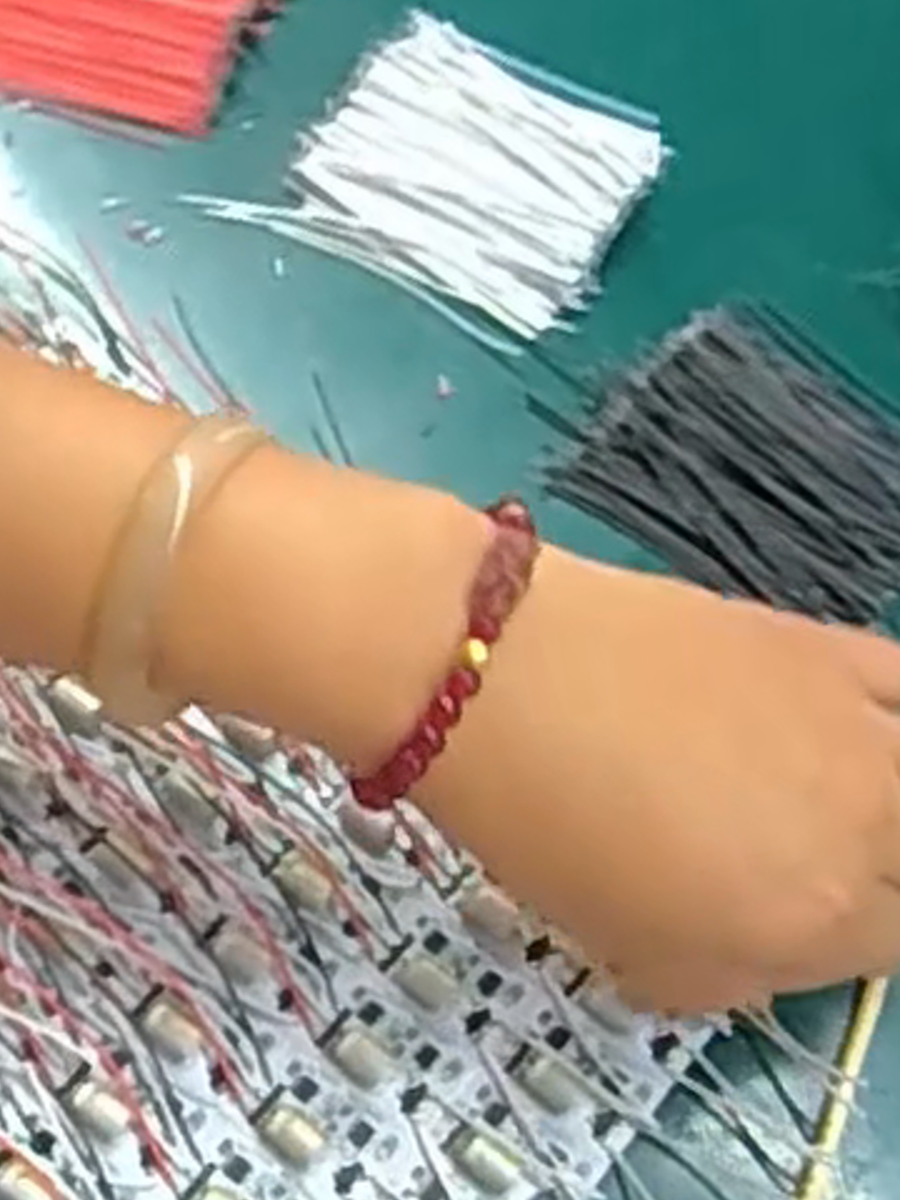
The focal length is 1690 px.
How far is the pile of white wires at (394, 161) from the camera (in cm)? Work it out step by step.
Edges: (182, 202), (668, 148)
Real span ≈ 13.5 cm
Span in the image = √((668 - 182)² + (202 - 148)²) = 489 px
Distance = focal length × real span / span in the image = 1690 × 13.5 / 489 = 46.7 cm
